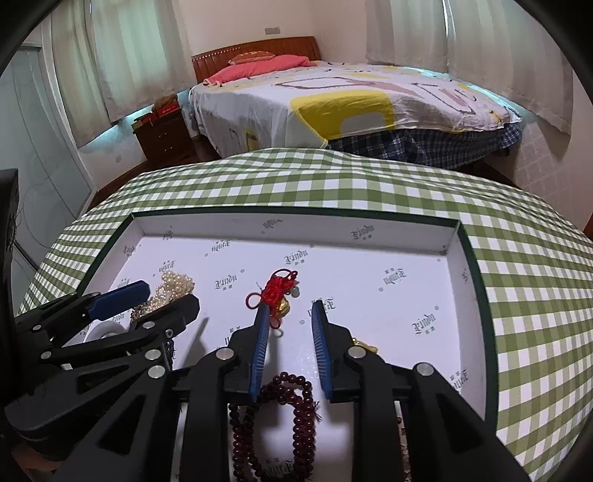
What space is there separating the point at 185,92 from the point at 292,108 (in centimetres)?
203.5

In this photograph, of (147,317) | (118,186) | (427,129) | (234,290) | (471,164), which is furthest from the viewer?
(118,186)

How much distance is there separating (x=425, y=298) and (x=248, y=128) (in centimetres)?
53.4

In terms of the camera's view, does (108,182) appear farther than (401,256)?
Yes

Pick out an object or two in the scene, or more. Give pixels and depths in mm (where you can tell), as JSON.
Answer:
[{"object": "box lid", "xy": [400, 297], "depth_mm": 141}, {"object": "dark red bead string", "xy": [292, 415]}, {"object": "gold bell", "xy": [283, 307], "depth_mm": 147}]

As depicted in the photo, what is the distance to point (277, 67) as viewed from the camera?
1.381 metres

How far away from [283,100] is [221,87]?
4.073 ft

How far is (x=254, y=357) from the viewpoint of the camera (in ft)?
0.262

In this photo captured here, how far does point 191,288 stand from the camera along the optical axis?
0.549 ft

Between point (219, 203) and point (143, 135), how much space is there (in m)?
1.885

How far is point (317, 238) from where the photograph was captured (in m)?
0.180

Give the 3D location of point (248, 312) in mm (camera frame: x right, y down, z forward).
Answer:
(-28, 40, 153)

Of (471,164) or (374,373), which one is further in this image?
(471,164)

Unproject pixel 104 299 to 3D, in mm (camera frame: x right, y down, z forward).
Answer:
(-129, 31, 118)

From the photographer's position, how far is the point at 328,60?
1711 mm

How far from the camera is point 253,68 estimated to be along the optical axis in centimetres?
136.1

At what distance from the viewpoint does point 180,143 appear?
1.653 m

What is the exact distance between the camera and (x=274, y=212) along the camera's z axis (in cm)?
17.4
